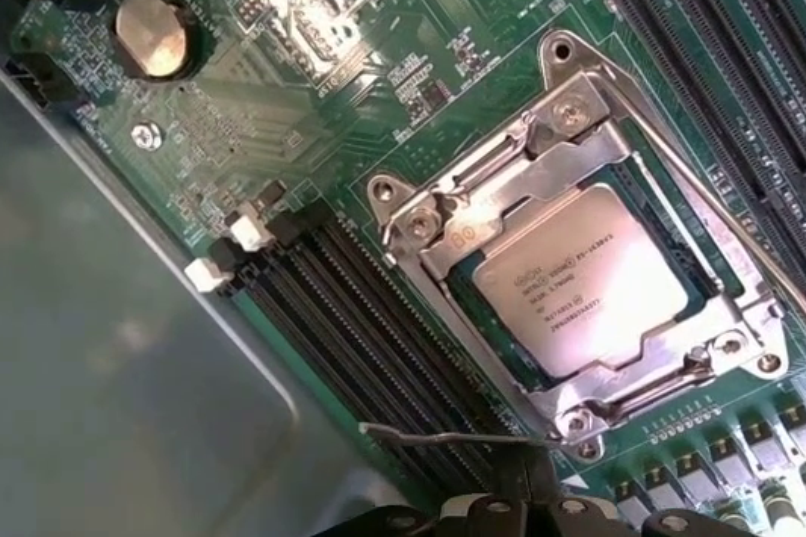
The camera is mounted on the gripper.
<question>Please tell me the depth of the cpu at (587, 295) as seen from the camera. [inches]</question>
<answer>5.8in.</answer>
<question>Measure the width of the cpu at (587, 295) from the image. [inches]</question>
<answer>1.7in.</answer>
